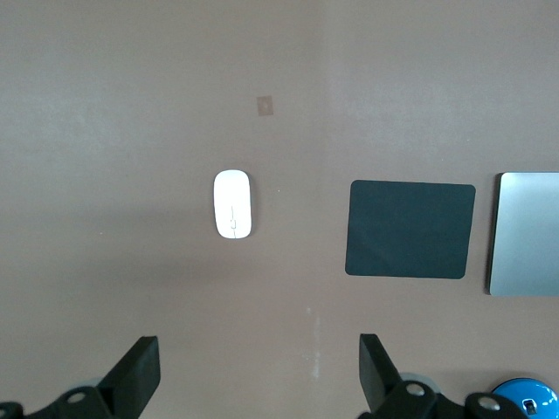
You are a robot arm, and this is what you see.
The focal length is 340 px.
(1) What distance separates the spot at <517, 290> from the camera? Tell me briefly.
Solution: That's 586 millimetres.
(2) Distance, the spot at <173, 312> to the spot at <313, 280>? Tell me briefly.
Solution: 253 millimetres or so.
(3) The spot at <313, 280> — depth? Tell me briefly.
Solution: It's 585 millimetres away.
